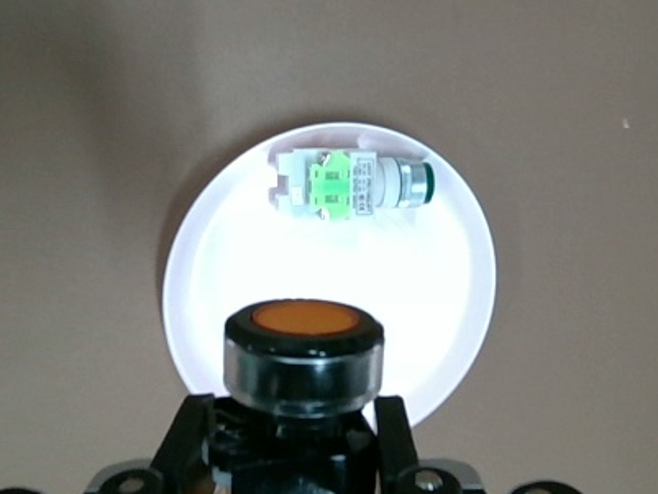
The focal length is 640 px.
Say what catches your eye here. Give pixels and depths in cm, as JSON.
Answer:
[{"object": "switch", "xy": [304, 360], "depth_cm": 12.7}]

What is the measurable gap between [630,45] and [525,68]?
0.072 m

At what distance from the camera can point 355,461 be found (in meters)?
0.133

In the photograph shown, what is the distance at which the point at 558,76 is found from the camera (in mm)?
365

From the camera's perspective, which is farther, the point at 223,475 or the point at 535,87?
the point at 535,87

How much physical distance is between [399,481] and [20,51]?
0.269 m

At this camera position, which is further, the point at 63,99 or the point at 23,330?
the point at 23,330

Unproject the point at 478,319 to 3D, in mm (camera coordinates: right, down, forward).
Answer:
(87, 41, 371)

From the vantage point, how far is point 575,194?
385 millimetres

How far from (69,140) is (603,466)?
39.2 centimetres

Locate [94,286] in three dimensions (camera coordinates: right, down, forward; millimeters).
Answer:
(-119, 20, 326)

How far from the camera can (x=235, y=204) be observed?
0.328m

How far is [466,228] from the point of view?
0.361 metres

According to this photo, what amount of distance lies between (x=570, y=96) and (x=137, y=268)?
265 millimetres

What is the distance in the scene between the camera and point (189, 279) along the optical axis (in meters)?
0.330

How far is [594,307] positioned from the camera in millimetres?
407

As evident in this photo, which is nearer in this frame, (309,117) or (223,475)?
(223,475)

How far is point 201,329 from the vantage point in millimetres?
339
